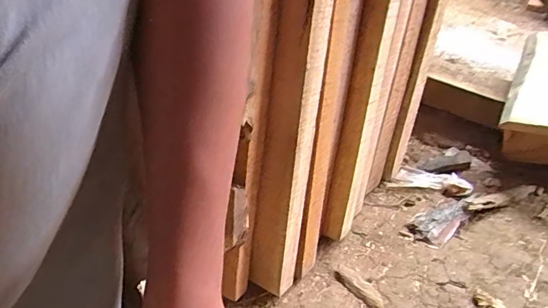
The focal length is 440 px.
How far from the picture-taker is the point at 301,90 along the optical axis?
16.72 inches

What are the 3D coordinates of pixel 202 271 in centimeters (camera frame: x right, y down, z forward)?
(-4.1, 6.8, 25.2)

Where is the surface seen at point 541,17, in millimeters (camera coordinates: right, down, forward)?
(820, -419, 1343)

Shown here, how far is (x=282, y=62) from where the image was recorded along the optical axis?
412mm

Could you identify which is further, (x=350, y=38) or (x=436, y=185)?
(x=436, y=185)

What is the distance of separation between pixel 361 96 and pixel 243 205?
202 mm

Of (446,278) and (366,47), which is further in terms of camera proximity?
(446,278)

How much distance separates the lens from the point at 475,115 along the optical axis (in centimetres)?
85.4

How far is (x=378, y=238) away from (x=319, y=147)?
0.772ft

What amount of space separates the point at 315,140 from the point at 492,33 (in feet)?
3.232

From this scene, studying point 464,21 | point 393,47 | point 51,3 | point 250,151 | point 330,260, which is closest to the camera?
point 51,3

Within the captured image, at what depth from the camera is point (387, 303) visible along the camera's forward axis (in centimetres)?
55.8

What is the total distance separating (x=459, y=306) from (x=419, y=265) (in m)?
0.074

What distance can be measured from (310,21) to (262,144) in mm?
136

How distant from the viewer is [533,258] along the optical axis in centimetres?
62.3

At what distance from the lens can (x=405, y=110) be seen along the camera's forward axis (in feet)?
2.184

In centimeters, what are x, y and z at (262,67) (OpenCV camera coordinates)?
(-1.0, -8.1, 40.8)

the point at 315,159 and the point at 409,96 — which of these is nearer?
the point at 315,159

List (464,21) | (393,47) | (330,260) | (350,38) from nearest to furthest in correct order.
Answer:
(350,38), (393,47), (330,260), (464,21)

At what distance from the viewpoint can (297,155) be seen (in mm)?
470

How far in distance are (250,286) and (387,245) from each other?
0.213 meters

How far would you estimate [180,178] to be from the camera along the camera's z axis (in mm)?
234

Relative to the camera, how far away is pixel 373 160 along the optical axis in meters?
0.697
